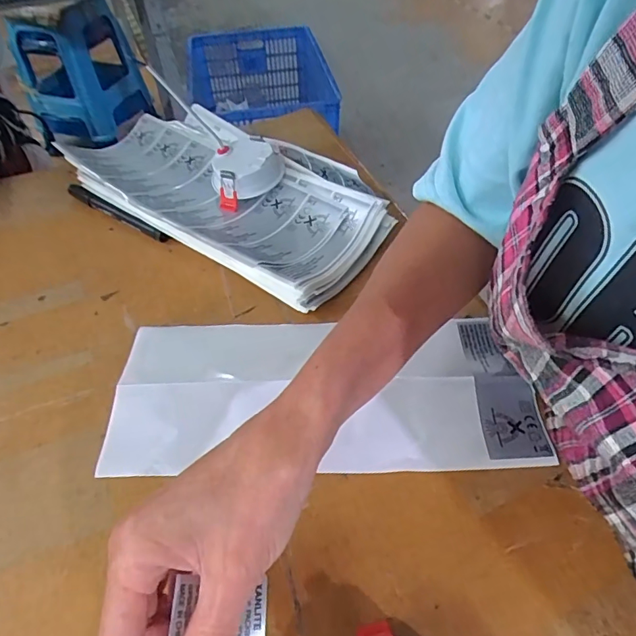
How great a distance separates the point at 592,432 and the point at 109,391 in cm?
30.9

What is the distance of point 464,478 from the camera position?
0.304m

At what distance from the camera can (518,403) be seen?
1.094ft

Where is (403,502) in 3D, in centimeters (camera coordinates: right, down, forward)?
(5.3, 11.4, 29.6)

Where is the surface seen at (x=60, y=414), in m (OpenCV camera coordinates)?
(-0.184, 0.069, 0.343)

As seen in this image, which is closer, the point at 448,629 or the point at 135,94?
the point at 448,629

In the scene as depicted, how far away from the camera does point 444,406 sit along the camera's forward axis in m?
0.332

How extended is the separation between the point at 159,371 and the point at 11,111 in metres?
0.470

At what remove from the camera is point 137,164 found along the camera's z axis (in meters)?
0.523

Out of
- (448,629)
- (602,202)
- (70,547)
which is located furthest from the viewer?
(70,547)

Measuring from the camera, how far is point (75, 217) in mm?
499

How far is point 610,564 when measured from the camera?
265 millimetres

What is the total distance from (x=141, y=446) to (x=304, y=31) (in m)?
2.078

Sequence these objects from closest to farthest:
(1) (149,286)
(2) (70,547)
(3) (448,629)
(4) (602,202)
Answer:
(4) (602,202)
(3) (448,629)
(2) (70,547)
(1) (149,286)

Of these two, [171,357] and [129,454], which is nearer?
[129,454]

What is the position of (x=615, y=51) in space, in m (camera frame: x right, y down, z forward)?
(0.111, -0.100, 0.180)

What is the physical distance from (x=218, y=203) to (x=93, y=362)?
19.1 cm

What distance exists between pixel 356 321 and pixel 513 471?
5.74 inches

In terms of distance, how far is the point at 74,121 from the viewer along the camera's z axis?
2.147 meters

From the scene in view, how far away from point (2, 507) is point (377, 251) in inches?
13.24

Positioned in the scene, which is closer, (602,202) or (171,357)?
(602,202)

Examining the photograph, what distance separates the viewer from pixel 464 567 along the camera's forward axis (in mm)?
271

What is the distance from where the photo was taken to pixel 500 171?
0.923 ft
